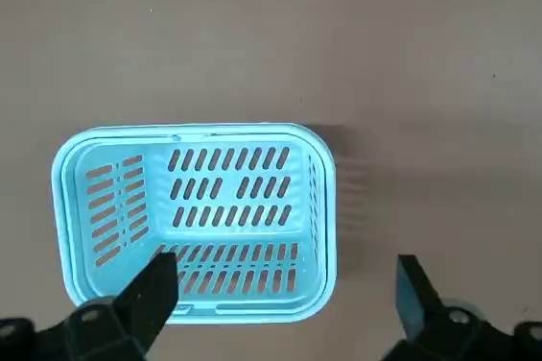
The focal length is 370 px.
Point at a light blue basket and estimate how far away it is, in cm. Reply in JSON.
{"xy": [235, 199], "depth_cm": 60.4}
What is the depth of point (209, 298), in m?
0.462
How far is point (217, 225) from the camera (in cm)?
61.3
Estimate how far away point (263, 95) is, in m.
0.582
